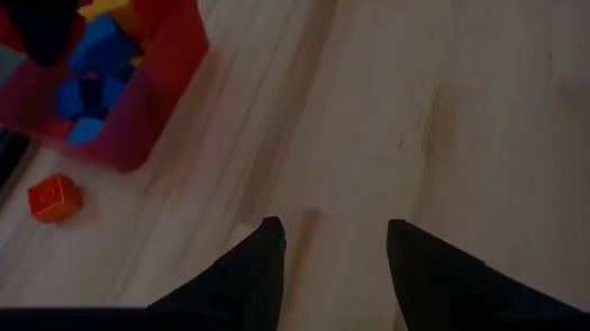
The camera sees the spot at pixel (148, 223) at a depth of 31.4 cm.
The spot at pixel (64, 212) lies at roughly 32.7 cm from the camera.
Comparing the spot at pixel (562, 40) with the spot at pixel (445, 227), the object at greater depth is the spot at pixel (562, 40).
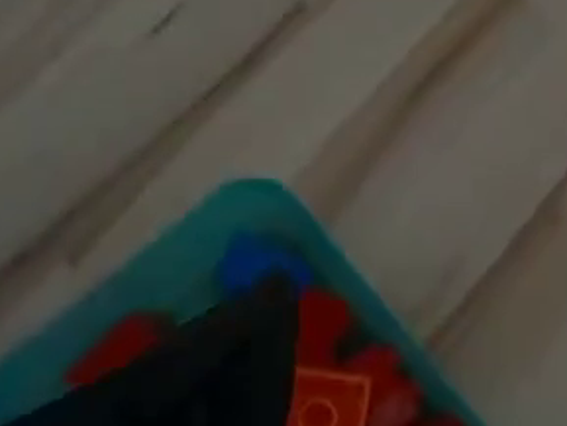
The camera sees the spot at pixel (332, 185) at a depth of 28.6 cm.
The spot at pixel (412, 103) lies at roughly 28.8 cm from the camera.
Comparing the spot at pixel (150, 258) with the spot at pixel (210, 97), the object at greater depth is the spot at pixel (210, 97).
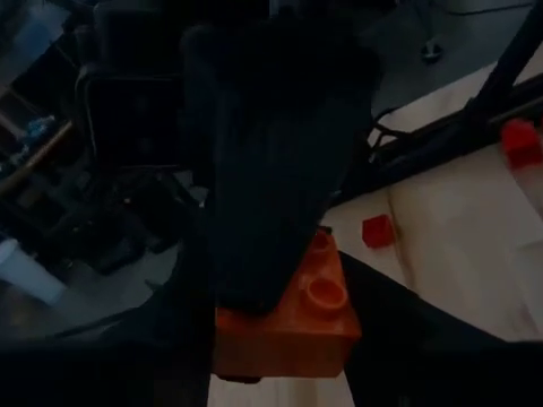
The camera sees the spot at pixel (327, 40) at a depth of 10.6 cm.
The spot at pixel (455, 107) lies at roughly 58.1 cm from the camera.
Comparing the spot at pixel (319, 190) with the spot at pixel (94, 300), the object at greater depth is the spot at pixel (94, 300).
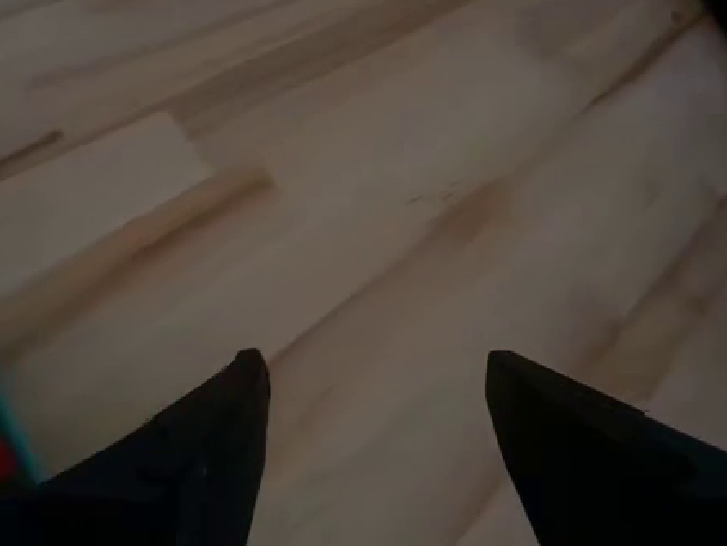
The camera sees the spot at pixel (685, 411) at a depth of 38.9 cm.
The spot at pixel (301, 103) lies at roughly 30.4 cm from the camera.
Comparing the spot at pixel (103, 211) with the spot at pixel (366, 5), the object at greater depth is the spot at pixel (366, 5).
